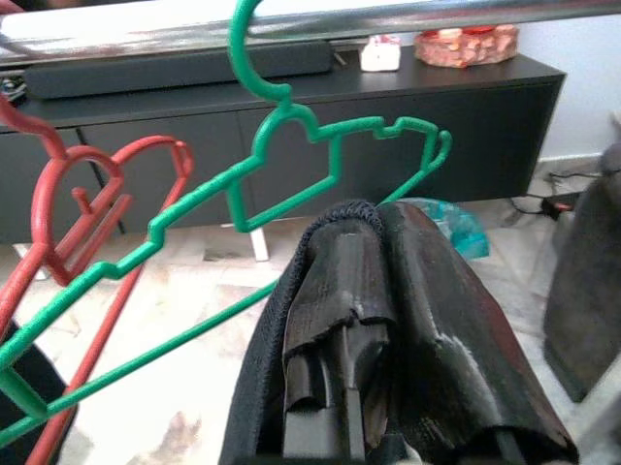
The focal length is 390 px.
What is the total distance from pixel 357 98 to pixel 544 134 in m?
0.486

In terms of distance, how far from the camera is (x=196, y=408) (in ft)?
2.878

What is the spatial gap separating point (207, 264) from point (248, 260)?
132 millimetres

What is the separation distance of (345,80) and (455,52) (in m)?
0.286

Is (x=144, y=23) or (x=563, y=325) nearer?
(x=144, y=23)

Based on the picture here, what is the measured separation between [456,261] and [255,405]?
0.047 m

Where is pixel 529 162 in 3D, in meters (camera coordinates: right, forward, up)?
(0.561, 1.016, 0.164)

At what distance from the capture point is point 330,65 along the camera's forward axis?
100.3cm

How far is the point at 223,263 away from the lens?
124.7 centimetres

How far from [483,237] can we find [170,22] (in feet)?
2.733

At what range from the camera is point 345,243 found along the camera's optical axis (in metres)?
0.075

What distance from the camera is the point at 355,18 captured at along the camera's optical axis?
0.174m

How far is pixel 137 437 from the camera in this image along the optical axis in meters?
0.838

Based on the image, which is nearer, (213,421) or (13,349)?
(13,349)

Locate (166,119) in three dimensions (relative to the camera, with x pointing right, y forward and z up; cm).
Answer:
(-32.6, 87.8, 23.8)

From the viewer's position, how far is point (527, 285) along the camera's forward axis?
1.077 meters

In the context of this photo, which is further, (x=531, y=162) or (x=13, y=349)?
(x=531, y=162)

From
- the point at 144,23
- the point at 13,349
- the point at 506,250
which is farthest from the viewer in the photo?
the point at 506,250

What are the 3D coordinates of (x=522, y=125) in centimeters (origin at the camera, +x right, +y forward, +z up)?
(51.0, 95.4, 24.4)

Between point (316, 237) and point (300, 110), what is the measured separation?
105 millimetres

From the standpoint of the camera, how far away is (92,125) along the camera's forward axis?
87.9cm

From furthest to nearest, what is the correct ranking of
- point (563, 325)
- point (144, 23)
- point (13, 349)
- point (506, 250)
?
point (506, 250) → point (563, 325) → point (144, 23) → point (13, 349)

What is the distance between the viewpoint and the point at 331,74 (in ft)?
3.280
